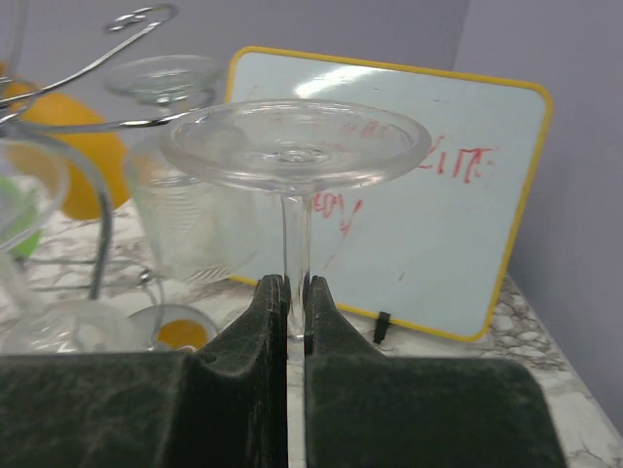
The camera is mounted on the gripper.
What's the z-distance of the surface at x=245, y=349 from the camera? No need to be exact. 0.08 m.
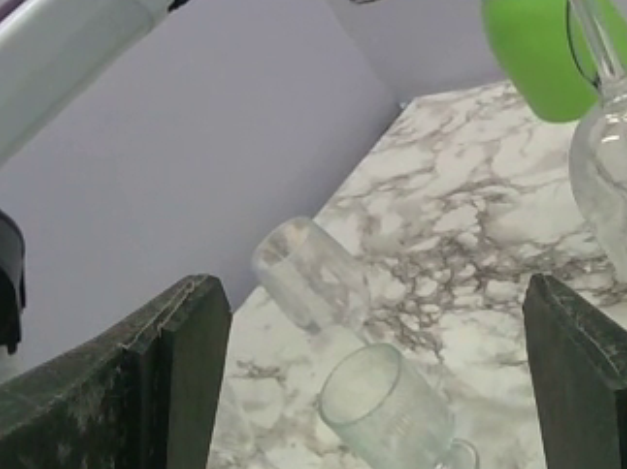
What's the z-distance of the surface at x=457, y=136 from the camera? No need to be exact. 0.94 m.
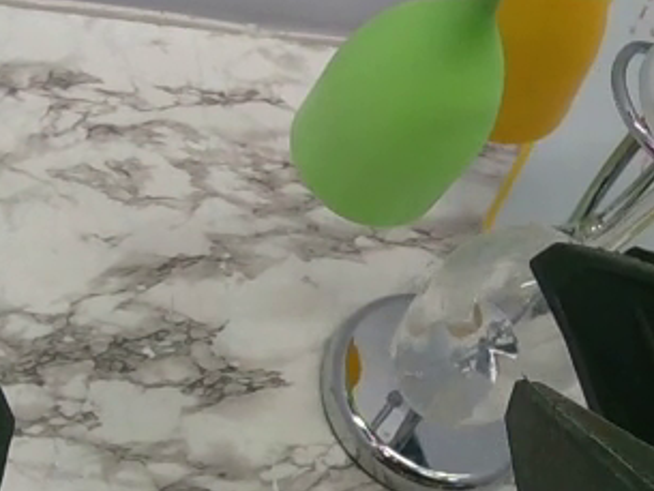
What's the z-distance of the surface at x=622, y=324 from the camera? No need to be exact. 0.25 m.
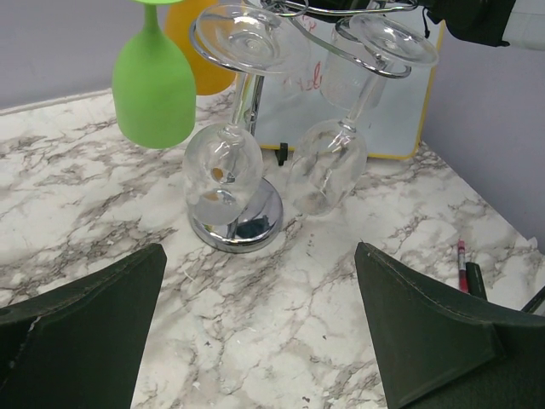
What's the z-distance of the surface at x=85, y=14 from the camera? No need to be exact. 0.53 m.
